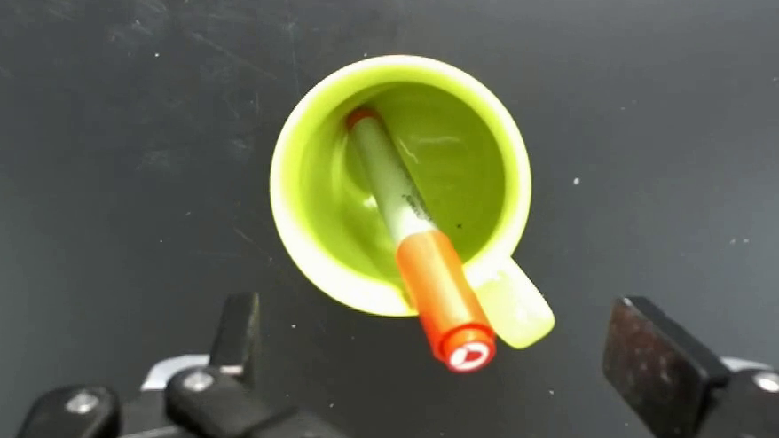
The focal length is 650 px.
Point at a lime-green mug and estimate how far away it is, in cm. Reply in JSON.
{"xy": [452, 128], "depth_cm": 28.4}
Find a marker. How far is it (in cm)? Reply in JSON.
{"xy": [452, 316], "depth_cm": 18.9}
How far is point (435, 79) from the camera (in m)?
0.21
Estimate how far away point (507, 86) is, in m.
0.29
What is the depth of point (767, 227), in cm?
27.8
